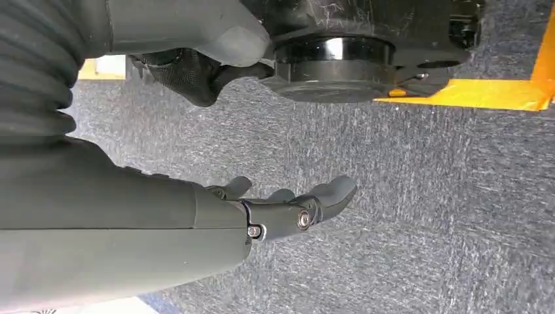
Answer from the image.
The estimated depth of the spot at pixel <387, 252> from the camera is 767 mm.
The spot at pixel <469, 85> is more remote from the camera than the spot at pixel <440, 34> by 358 mm.
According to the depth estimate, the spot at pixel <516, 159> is 594 mm from the camera.
